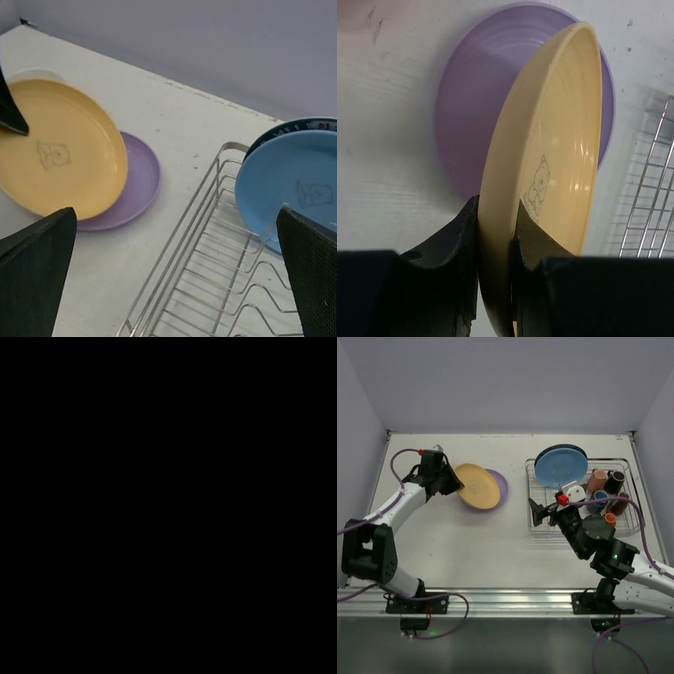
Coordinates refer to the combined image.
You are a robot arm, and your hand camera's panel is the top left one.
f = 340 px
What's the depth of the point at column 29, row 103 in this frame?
I'd say 44.2 cm.

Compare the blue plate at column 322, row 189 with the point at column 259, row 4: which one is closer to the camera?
Looks like the blue plate at column 322, row 189.

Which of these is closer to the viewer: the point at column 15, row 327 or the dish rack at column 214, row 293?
It looks like the point at column 15, row 327 is nearer.

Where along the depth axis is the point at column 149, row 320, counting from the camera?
Close to 40.3 cm.

